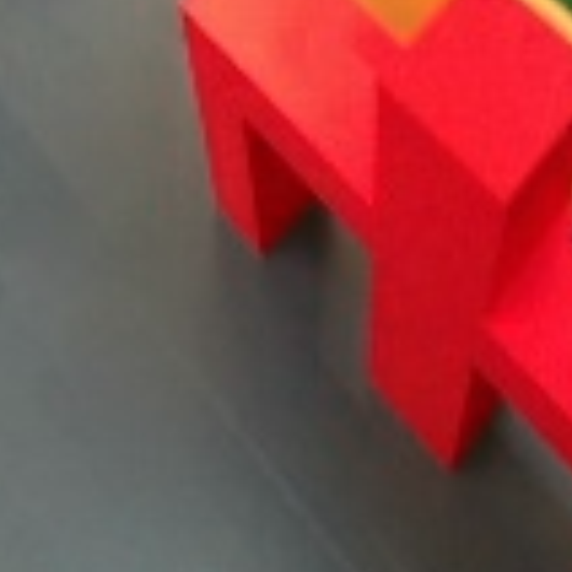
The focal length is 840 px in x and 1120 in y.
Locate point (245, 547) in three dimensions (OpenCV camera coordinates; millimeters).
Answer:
(-10, 50, 221)

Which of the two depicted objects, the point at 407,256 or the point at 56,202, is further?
the point at 56,202

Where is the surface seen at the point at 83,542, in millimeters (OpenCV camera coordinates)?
(-51, 49, 225)

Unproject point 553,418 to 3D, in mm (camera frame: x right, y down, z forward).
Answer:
(53, 20, 164)

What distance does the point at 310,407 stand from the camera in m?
0.23

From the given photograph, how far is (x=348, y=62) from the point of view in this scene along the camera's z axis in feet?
0.63

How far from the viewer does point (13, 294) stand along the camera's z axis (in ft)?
0.83

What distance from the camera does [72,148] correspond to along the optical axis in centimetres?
27.1

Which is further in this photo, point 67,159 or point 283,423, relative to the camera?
point 67,159

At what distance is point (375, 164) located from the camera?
0.17 metres

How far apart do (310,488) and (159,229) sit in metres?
0.08

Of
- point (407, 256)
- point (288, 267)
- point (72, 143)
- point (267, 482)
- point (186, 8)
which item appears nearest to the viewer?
point (407, 256)

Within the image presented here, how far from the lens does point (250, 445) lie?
231 millimetres

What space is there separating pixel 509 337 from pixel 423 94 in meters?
0.04

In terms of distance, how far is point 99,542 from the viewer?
0.23m

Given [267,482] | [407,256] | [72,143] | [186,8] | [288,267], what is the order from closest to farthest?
[407,256] < [186,8] < [267,482] < [288,267] < [72,143]

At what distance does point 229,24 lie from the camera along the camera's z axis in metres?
0.20

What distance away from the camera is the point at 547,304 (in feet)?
0.54

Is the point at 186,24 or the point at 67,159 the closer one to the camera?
the point at 186,24

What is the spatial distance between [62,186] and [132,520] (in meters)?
0.08

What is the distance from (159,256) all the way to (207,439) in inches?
1.83

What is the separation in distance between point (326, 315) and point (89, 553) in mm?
78
